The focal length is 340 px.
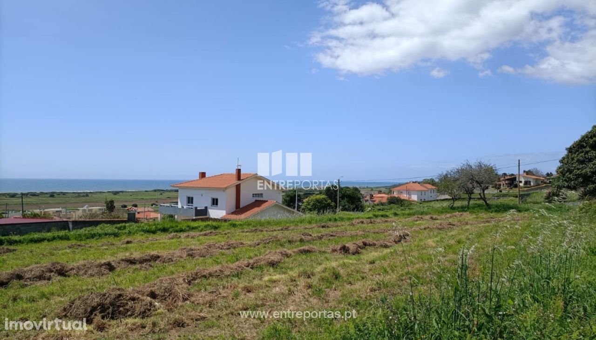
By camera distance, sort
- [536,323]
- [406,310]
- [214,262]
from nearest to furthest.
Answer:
[536,323] → [406,310] → [214,262]

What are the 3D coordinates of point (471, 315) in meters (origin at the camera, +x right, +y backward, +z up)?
(1.61, -3.15, -1.35)

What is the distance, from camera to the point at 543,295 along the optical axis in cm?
359

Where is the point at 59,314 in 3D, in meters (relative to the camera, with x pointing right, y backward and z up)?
(-3.26, -4.64, -1.98)

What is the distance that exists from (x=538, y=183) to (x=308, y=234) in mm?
78032

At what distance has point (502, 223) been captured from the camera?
22.3 feet

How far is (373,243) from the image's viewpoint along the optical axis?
1020 cm

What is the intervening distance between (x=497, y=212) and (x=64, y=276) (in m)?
23.0

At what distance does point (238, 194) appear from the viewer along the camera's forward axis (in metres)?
31.8

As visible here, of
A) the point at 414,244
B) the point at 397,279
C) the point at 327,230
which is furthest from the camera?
the point at 327,230

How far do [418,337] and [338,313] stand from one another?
1.59 metres

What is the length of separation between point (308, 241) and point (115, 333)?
757 cm

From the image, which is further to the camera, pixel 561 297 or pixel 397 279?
pixel 397 279

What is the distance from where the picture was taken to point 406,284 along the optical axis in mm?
5672

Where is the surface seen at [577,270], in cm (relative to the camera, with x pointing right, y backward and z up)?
(362, -439, -130)

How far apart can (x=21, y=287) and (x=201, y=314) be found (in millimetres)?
4479

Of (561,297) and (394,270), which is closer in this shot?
(561,297)

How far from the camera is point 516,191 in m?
49.8

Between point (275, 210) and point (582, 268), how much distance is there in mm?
27518

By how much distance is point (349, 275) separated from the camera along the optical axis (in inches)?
257

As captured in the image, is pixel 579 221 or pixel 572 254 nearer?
pixel 572 254

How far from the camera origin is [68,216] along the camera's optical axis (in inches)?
999

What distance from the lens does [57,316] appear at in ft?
15.2
